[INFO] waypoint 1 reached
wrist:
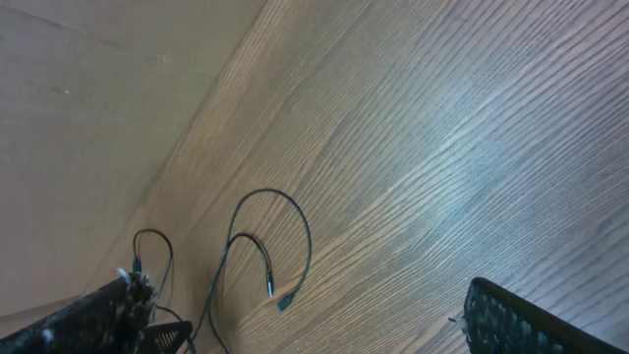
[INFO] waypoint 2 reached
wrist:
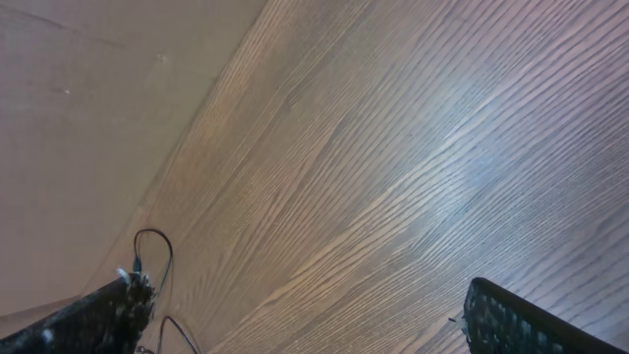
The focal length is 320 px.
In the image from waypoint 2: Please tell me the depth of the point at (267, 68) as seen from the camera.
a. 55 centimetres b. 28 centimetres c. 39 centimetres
a.
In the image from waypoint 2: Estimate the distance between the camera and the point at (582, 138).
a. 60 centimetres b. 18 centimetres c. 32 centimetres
c.
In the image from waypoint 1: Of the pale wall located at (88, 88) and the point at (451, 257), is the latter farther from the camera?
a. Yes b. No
b.
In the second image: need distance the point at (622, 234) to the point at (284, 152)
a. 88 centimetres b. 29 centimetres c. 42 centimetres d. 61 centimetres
c.
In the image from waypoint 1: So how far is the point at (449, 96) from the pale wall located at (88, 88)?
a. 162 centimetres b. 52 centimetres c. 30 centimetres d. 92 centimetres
b.
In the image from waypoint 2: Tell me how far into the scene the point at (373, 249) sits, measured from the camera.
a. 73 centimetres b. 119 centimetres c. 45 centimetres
c.
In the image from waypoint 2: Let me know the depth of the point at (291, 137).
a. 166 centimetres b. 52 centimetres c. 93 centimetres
b.
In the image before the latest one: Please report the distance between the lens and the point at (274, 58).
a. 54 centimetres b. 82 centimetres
a.
